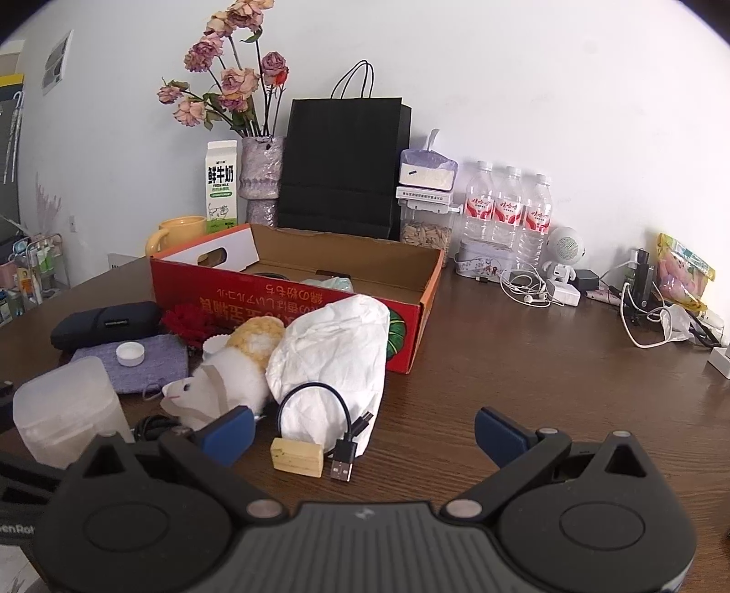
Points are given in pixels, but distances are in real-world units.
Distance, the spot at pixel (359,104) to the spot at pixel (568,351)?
57.7 centimeters
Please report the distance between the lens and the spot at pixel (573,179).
57.6 centimeters
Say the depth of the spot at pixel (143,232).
100.8 centimeters
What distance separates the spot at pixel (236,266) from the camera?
50.8 centimeters
